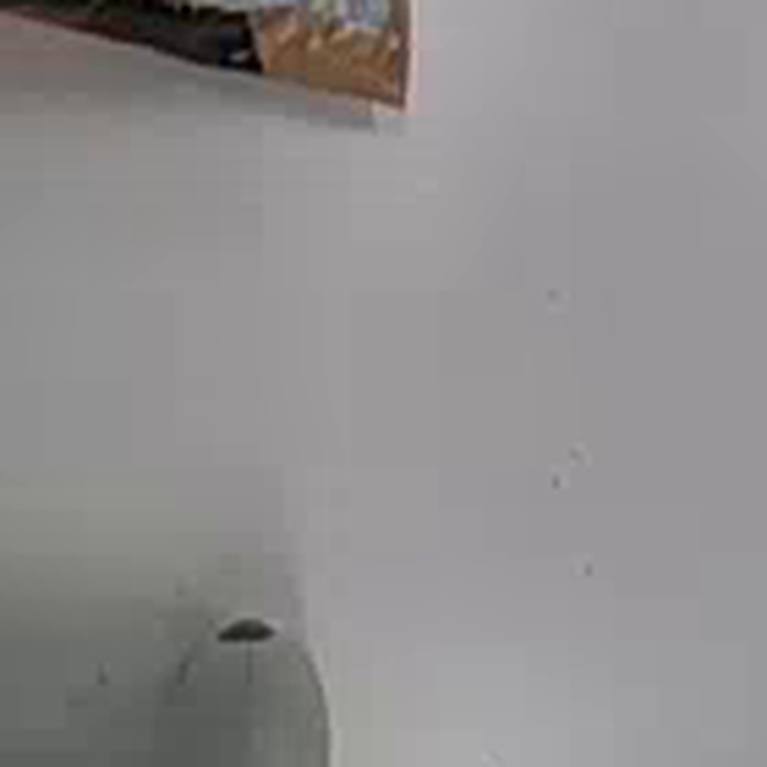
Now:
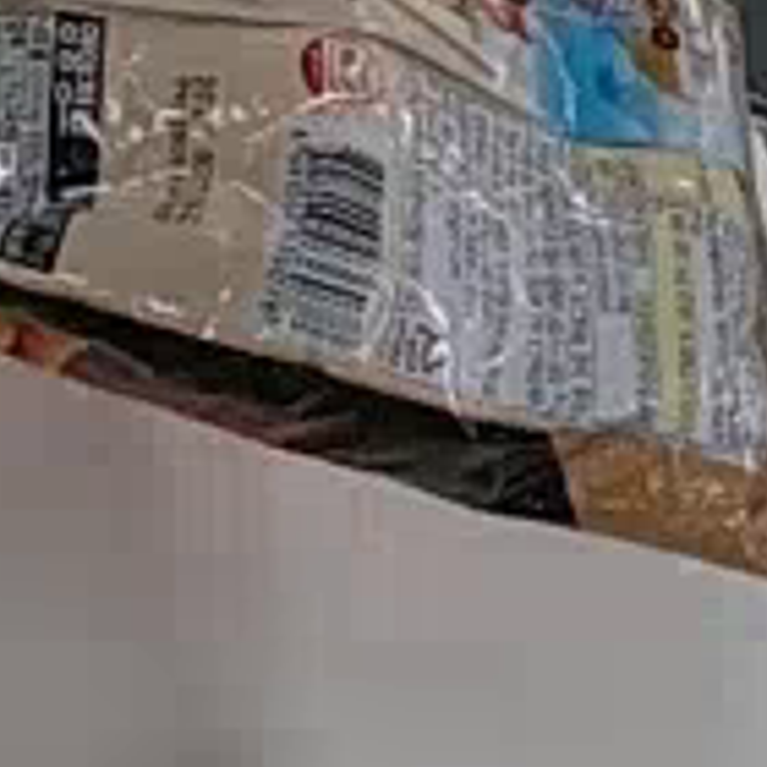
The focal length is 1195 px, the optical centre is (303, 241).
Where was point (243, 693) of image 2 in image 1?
[299, 486]
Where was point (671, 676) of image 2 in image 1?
[652, 539]
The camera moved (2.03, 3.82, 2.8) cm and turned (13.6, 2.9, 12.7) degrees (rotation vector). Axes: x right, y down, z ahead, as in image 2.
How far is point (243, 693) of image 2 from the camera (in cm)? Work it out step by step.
Match in image 1: (299, 486)
Lens distortion: small
With the camera's turn undone = (299, 486) rotated by (-13.6, -2.9, -12.7) degrees = (328, 802)
Disparity in y = 802 - 693 = 109 px
Pixels from centre = 802 - 241 = 561 px
Depth = (focal length * move down - pixels from centre * move ahead) / disparity = (1195 * 3.82 - 561 * 2.8) / 109 = (4564.9 - 1570.8) / 109 = 2994.1 / 109 = 27.5 cm
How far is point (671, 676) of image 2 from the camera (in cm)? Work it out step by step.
Match in image 1: (652, 539)
Lens distortion: small
With the camera's turn undone = (652, 539) rotated by (-13.6, -2.9, -12.7) degrees = (707, 768)
Disparity in y = 768 - 676 = 92 px
Pixels from centre = 768 - 241 = 527 px
Depth = (focal length * move down - pixels from centre * move ahead) / disparity = (1195 * 3.82 - 527 * 2.8) / 92 = (4564.9 - 1475.6) / 92 = 3089.3 / 92 = 33.6 cm
